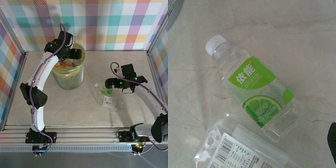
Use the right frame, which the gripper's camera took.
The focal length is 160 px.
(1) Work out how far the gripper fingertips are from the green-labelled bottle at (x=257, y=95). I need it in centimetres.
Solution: 10.1 centimetres
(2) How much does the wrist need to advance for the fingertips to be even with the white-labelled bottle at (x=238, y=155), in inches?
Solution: 2.5 inches
